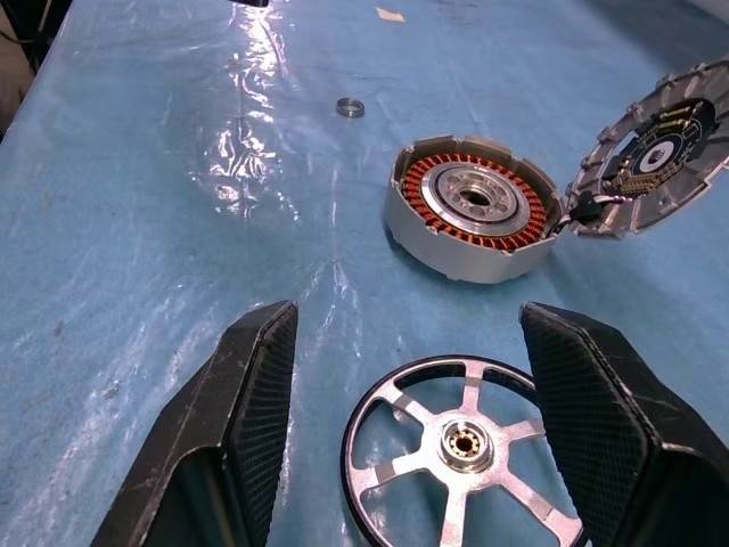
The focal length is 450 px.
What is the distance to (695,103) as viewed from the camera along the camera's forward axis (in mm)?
185

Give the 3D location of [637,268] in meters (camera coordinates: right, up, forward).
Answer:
(0.166, 0.004, 0.268)

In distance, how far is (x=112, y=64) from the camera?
329mm

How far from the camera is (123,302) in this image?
0.20 m

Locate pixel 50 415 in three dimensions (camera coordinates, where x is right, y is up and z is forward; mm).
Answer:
(-113, -51, 162)

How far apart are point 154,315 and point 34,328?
46 millimetres

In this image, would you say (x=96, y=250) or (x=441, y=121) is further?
(x=441, y=121)

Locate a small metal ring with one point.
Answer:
(350, 107)

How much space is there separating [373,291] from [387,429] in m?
0.07

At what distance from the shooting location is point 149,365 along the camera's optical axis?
181 mm

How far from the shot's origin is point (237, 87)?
1.095ft

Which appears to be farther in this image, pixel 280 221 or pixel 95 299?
pixel 280 221

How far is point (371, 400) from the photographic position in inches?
6.67

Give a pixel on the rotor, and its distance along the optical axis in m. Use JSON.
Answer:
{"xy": [461, 443], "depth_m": 0.155}

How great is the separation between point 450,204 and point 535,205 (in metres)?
0.05

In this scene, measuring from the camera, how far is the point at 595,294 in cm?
24.7

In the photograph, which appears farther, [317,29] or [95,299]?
[317,29]

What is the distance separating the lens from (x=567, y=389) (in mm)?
83

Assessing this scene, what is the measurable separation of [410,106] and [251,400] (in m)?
0.33
